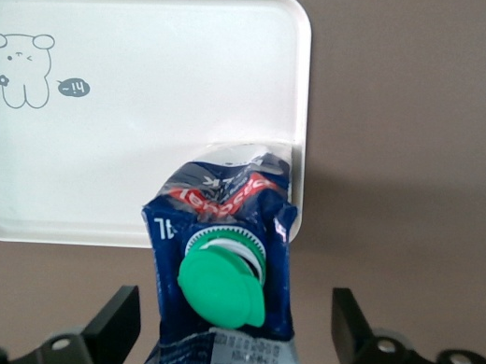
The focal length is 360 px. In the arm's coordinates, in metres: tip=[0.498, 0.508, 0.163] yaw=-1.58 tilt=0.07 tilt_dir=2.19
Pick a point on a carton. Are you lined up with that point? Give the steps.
Carton: at (223, 279)
Where the gripper would land: (239, 299)
Error right in the image ≈ -0.001 m
Error up in the image ≈ 0.028 m
Image right, in the arm's axes = (cos(yaw), sin(yaw)) = (cos(-1.58), sin(-1.58)) = (-0.009, -1.000)
Image up, in the arm's axes = (-sin(yaw), cos(yaw)) = (1.000, -0.009)
Move = error right · image right + error up · image up = -0.001 · (-0.009, -1.000) + 0.028 · (1.000, -0.009) = (0.028, 0.001) m
Target = tip + move = (0.498, 0.508) + (0.028, 0.001) = (0.526, 0.509) m
Distance to move = √(0.028² + 0.001²) = 0.028 m
Lined up (within 0.02 m)? 0.028 ≥ 0.02, so no
